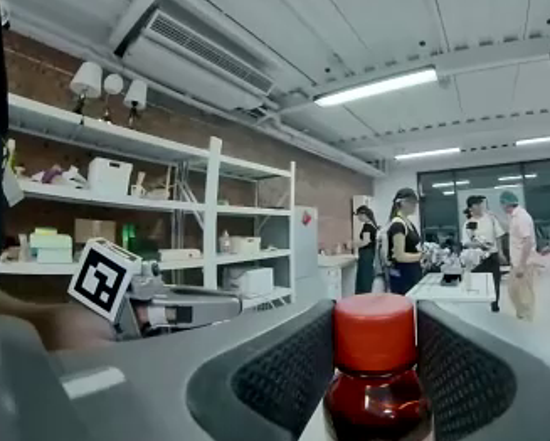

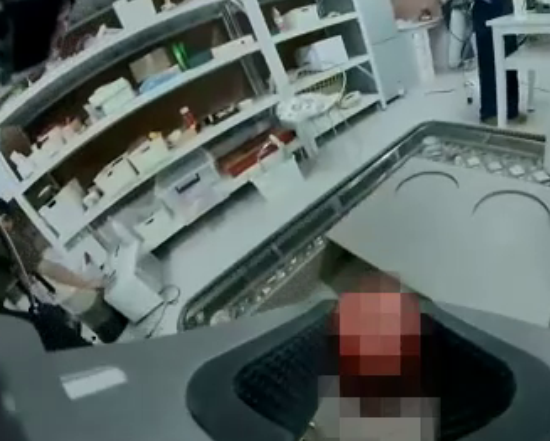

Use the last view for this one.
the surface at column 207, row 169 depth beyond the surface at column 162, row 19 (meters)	0.64
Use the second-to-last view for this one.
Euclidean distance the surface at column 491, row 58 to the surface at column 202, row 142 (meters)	3.06
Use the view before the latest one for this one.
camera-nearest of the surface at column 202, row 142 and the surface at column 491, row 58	surface at column 491, row 58
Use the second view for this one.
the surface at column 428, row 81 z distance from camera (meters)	2.49
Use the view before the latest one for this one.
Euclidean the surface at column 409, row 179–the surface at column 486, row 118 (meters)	2.40
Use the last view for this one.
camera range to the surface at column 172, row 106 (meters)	2.21
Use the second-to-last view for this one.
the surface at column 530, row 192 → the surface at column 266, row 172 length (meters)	4.99
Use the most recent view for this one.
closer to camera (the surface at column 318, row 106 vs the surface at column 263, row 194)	surface at column 318, row 106
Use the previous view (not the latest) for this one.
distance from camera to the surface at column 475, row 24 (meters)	1.20
